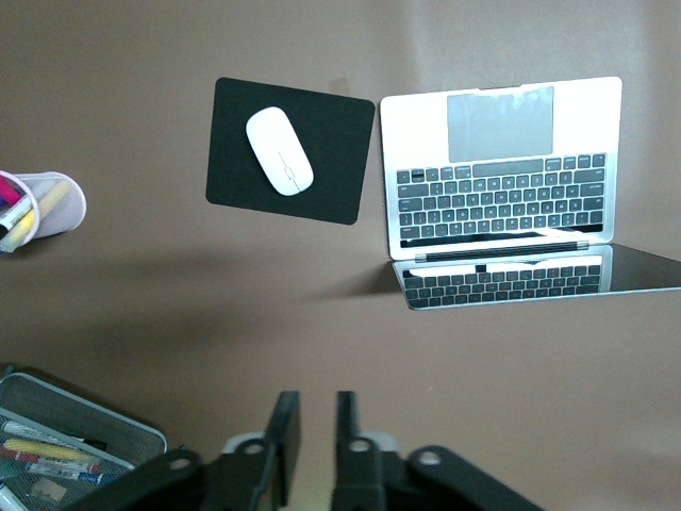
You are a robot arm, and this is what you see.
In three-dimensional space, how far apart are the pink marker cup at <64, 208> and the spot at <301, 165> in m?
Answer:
approx 0.309 metres
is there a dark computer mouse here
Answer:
No
